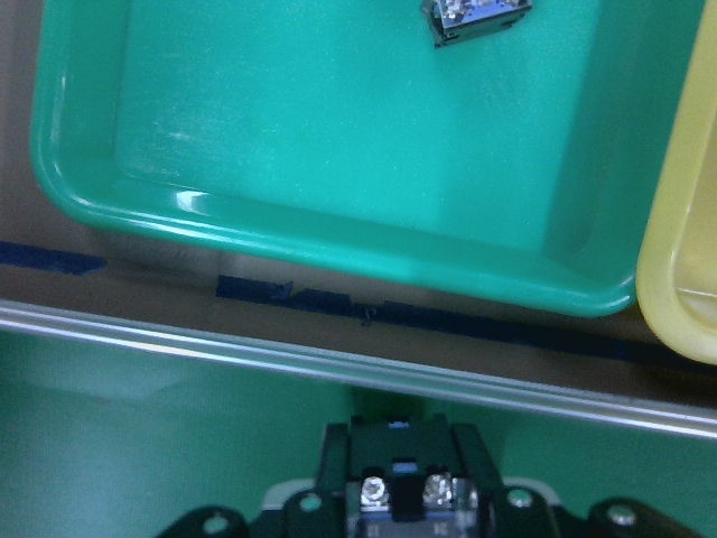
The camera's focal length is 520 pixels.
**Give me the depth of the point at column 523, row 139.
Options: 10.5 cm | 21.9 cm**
21.9 cm

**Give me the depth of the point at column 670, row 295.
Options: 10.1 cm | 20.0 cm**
20.0 cm

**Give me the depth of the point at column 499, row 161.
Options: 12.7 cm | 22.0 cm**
22.0 cm

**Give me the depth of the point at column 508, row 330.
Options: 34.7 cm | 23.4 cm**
23.4 cm

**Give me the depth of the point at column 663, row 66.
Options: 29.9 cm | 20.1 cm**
20.1 cm

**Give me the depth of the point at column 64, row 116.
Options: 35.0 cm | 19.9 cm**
19.9 cm

